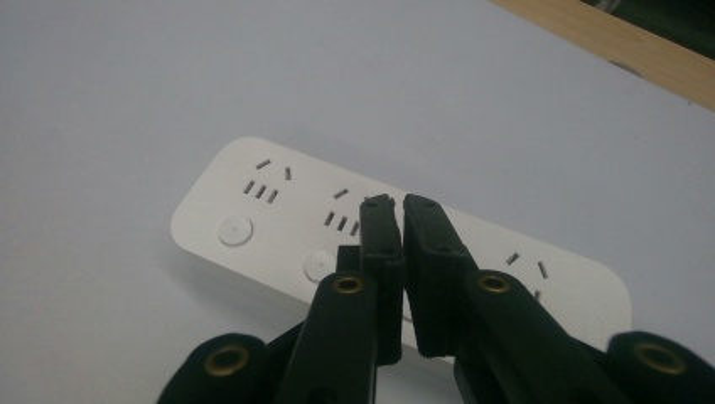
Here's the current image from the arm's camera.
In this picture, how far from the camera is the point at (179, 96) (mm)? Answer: 239mm
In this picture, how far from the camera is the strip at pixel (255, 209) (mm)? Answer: 167mm
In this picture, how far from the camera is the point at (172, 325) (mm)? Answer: 170mm
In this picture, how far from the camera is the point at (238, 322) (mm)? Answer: 172mm
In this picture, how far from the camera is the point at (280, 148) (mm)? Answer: 184mm
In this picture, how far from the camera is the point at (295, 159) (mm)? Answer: 181mm
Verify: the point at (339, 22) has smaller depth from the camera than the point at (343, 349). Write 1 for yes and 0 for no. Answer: 0
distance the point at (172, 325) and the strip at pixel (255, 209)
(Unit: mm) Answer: 68mm
